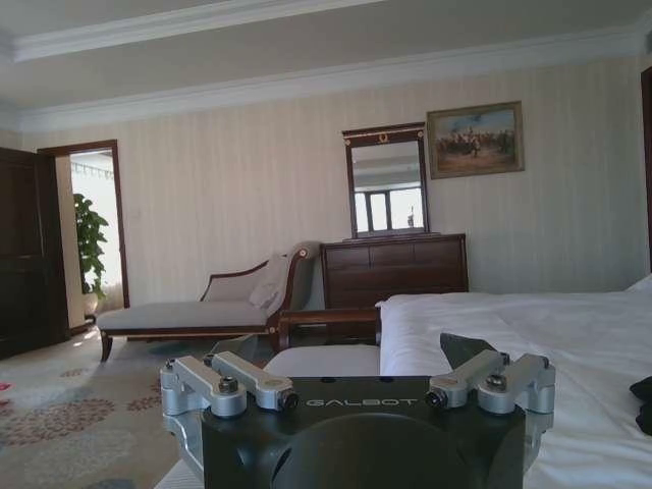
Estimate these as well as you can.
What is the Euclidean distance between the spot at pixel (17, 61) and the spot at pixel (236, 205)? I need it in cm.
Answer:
202.1
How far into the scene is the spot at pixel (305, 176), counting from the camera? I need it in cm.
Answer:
379.7
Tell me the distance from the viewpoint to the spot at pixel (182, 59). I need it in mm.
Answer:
3292
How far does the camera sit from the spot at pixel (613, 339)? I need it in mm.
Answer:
919
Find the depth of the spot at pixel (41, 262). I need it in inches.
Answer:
159.6
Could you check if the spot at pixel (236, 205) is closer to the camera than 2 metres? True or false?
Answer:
false
